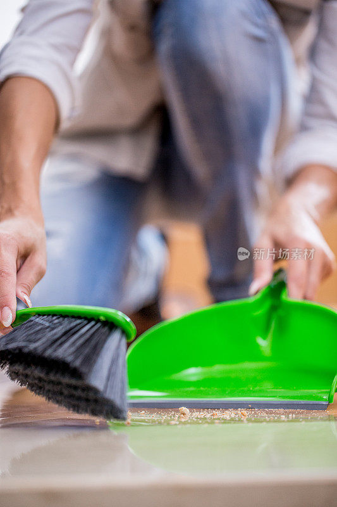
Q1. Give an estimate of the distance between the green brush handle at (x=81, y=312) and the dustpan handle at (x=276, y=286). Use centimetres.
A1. 35.6 cm.

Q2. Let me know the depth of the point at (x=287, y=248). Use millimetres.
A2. 1018 mm.

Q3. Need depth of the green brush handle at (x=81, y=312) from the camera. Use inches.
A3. 29.0 in.

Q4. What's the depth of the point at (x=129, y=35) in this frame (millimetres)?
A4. 1285 mm.

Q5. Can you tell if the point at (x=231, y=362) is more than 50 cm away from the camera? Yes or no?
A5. Yes.

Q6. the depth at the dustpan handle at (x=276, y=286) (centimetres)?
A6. 99.5 cm.

